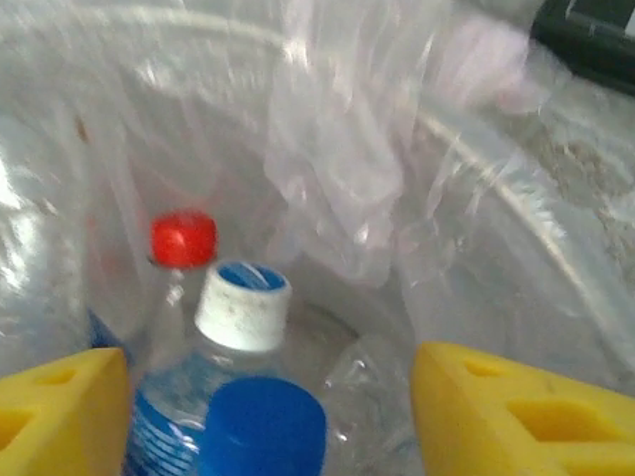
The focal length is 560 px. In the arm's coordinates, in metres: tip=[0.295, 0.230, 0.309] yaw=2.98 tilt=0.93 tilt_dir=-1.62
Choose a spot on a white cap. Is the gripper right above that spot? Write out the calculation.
White cap: at (242, 314)
Where the gripper would land: (300, 395)
Error right in the image ≈ -0.023 m
Error up in the image ≈ 0.029 m
Image right, in the arm's axes = (cos(yaw), sin(yaw)) = (cos(2.98), sin(2.98)) = (-0.987, 0.161)
Image up, in the arm's axes = (-sin(yaw), cos(yaw)) = (-0.161, -0.987)
Move = error right · image right + error up · image up = -0.023 · (-0.987, 0.161) + 0.029 · (-0.161, -0.987) = (0.018, -0.032) m
New position = tip + move = (0.295, 0.230) + (0.018, -0.032) = (0.313, 0.198) m
Distance to move = √(0.018² + (-0.032)²) = 0.037 m
Lined up (within 0.02 m)? 0.037 ≥ 0.02, so no
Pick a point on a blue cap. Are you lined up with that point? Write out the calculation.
Blue cap: at (264, 435)
Where the gripper would land: (300, 395)
Error right in the image ≈ -0.008 m
Error up in the image ≈ -0.008 m
Image right, in the arm's axes = (cos(yaw), sin(yaw)) = (cos(2.98), sin(2.98)) = (-0.987, 0.161)
Image up, in the arm's axes = (-sin(yaw), cos(yaw)) = (-0.161, -0.987)
Move = error right · image right + error up · image up = -0.008 · (-0.987, 0.161) + (-0.008) · (-0.161, -0.987) = (0.009, 0.007) m
New position = tip + move = (0.295, 0.230) + (0.009, 0.007) = (0.304, 0.237) m
Distance to move = √(0.009² + 0.007²) = 0.011 m
Lined up (within 0.02 m)? 0.011 < 0.02, so yes
